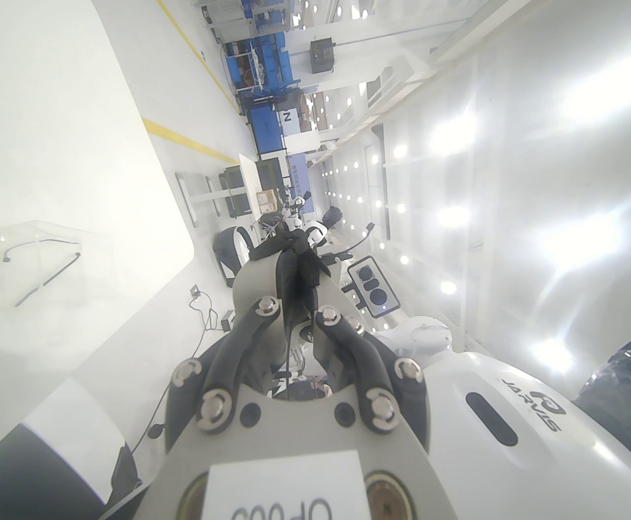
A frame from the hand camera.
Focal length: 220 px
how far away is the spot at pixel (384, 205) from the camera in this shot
6.27 metres
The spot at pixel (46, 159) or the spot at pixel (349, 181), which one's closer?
the spot at pixel (46, 159)
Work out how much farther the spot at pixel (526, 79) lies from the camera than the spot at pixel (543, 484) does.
2.70 metres
